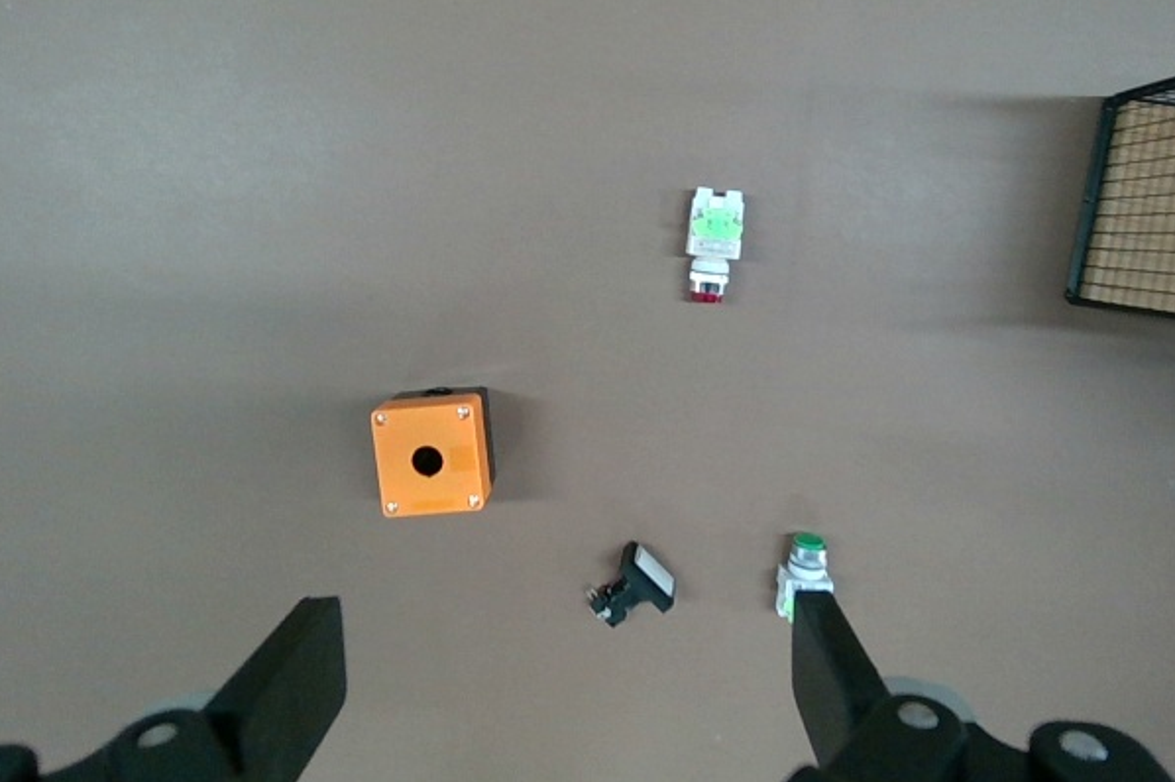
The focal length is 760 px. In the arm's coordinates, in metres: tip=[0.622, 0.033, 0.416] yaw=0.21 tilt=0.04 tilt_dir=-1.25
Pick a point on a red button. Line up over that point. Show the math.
Red button: at (714, 242)
Going straight down, the gripper lands at: (605, 332)
Offset right in the image ≈ 0.080 m
Offset up in the image ≈ 0.067 m
Image right, in the arm's axes = (cos(yaw), sin(yaw)) = (cos(0.21), sin(0.21)) = (0.978, 0.208)
Image up, in the arm's axes = (-sin(yaw), cos(yaw)) = (-0.208, 0.978)
Move = offset right * image right + offset up * image up = 0.080 * (0.978, 0.208) + 0.067 * (-0.208, 0.978) = (0.064, 0.082) m
New position = tip + move = (0.622, 0.033) + (0.064, 0.082) = (0.686, 0.115) m
Distance to move = sqrt(0.064^2 + 0.082^2) = 0.104 m
Lined up before the move (within 0.02 m)? 0.104 >= 0.02, so no
